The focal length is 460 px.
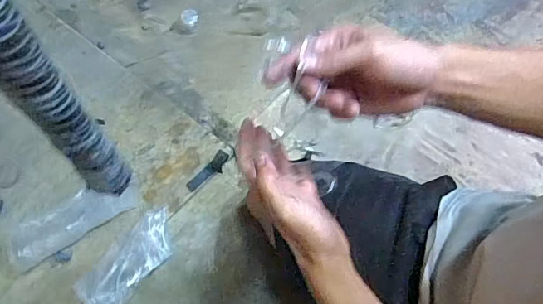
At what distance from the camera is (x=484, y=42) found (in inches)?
42.23

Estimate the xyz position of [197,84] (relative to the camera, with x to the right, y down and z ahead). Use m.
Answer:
(-0.164, -0.150, 1.026)

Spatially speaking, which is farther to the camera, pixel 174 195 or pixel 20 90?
pixel 174 195

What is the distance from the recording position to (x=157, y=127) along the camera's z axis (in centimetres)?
97.5

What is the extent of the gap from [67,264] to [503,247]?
72.8cm

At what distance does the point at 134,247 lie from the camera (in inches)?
32.45

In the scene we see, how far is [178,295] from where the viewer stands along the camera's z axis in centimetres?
78.8

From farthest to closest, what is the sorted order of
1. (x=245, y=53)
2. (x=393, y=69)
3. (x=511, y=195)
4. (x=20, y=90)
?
(x=245, y=53), (x=511, y=195), (x=393, y=69), (x=20, y=90)

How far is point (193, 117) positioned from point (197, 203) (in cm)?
20.0

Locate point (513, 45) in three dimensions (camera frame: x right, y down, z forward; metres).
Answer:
(0.555, -0.243, 1.071)

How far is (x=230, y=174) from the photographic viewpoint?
0.91m

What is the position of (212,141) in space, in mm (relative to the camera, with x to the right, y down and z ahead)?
(-122, -22, 950)

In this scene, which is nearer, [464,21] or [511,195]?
[511,195]

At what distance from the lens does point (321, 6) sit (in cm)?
113.8

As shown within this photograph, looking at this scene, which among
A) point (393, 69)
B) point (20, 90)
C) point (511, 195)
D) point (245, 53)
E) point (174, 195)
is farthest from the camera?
point (245, 53)

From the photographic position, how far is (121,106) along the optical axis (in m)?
0.99

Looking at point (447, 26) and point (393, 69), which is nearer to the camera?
point (393, 69)

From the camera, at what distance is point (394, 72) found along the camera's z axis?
38.4 centimetres

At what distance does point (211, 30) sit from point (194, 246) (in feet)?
1.75

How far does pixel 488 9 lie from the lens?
110.1 centimetres

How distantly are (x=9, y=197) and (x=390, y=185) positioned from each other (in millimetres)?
720

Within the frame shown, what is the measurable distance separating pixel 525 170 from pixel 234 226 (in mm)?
570

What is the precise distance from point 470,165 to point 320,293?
63.2 centimetres
